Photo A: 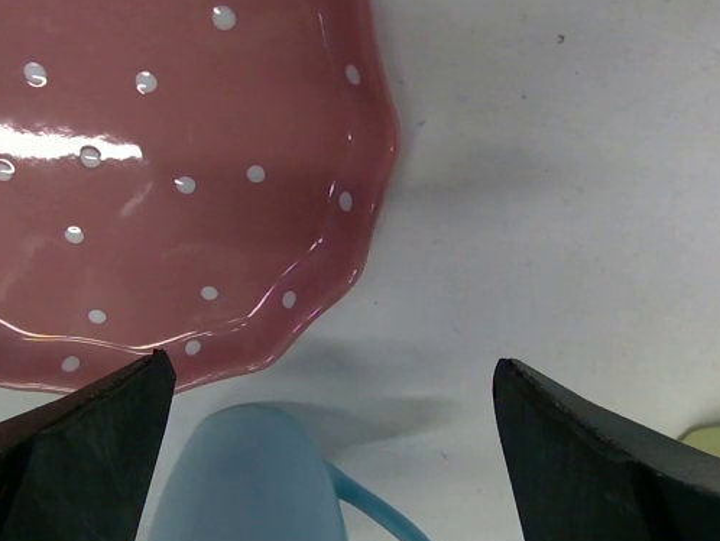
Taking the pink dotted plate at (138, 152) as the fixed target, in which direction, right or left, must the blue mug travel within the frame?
left
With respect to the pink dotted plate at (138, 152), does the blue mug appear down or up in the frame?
down
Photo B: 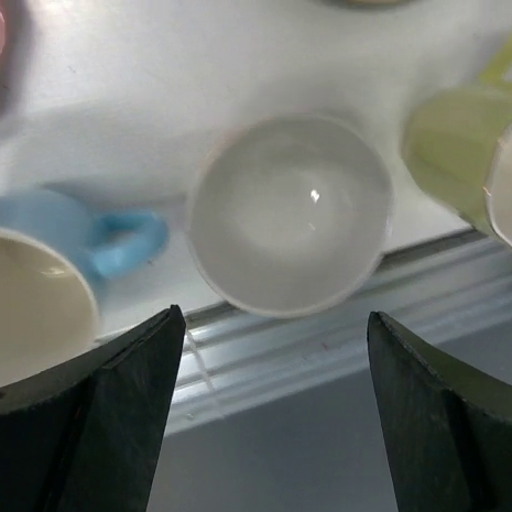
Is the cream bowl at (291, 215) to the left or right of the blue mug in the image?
right
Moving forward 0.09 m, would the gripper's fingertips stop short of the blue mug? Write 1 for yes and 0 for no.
0
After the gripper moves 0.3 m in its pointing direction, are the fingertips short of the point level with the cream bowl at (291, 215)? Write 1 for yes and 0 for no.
0
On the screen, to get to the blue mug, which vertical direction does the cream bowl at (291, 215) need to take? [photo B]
down
